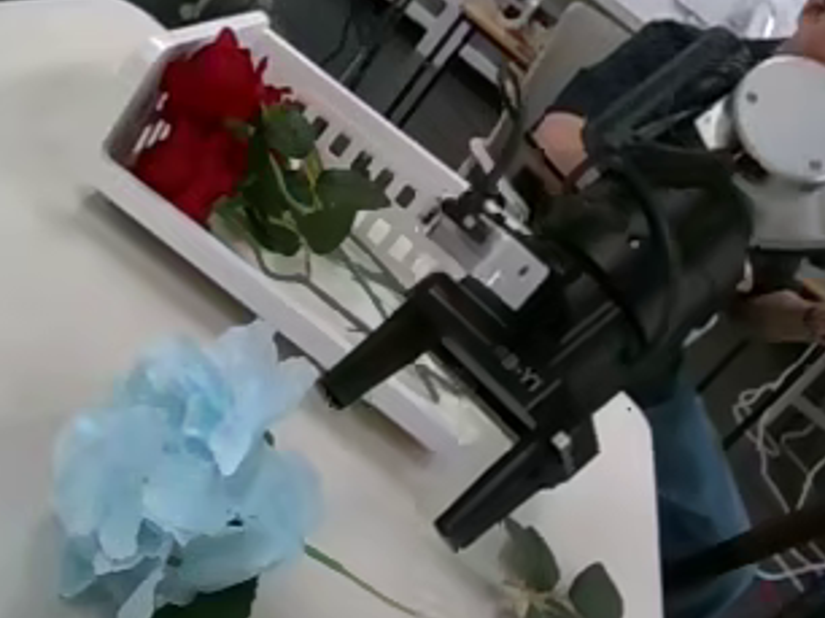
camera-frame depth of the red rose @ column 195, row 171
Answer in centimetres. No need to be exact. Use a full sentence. The red rose @ column 195, row 171 appears at a camera distance of 74 centimetres.
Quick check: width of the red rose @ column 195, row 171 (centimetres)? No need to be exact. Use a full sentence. A grasp on the red rose @ column 195, row 171 requires a jaw opening of about 6 centimetres.
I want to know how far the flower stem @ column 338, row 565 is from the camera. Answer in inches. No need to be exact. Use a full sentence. The flower stem @ column 338, row 565 is at a depth of 23 inches.
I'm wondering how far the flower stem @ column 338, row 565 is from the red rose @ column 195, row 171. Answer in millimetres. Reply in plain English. Straight-line distance, the red rose @ column 195, row 171 to the flower stem @ column 338, row 565: 289 millimetres.
